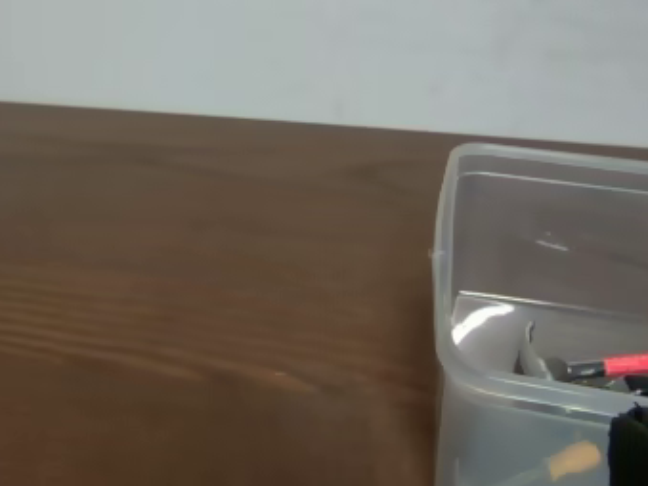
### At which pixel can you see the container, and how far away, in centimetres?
(497,335), 36.7 cm

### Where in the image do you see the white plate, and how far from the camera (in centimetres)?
I don't see a white plate.

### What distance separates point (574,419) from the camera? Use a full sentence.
The distance from the camera to point (574,419) is 20.5 cm.

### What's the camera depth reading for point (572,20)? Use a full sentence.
Point (572,20) is at a depth of 53.3 cm.

